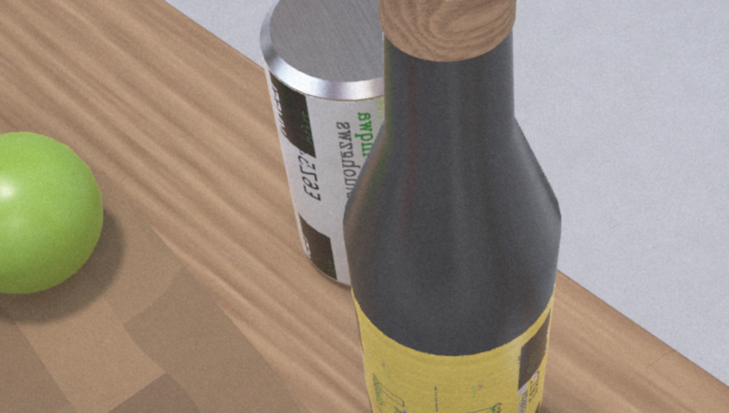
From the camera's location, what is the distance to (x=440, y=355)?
298 mm

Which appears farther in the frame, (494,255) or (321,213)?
(321,213)

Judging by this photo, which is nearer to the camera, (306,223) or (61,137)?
(306,223)

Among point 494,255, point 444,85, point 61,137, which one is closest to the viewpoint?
point 444,85

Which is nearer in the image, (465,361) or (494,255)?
(494,255)

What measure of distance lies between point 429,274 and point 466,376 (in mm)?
47

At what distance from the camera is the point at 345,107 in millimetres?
358

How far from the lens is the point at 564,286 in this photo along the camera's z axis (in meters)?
0.443

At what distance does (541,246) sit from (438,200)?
0.120ft

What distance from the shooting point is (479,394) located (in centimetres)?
31.6

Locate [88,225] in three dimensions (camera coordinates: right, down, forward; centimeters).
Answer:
(-11.1, 0.8, 43.6)

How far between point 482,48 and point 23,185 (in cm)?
24.9

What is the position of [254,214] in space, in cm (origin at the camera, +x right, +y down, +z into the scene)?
(-4.9, 0.4, 47.8)

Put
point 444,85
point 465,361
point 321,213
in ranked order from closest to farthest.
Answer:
point 444,85 → point 465,361 → point 321,213

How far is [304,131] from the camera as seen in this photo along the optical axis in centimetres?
37.6

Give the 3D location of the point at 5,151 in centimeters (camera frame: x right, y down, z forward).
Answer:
(-14.2, -2.2, 42.7)

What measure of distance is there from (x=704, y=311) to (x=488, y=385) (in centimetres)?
99.7

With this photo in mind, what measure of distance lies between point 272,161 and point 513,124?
248 mm

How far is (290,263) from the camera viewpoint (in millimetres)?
461

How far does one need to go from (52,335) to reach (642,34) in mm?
1227

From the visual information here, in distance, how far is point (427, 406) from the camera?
32.4cm

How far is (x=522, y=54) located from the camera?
1.512m

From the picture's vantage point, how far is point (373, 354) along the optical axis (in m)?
0.321
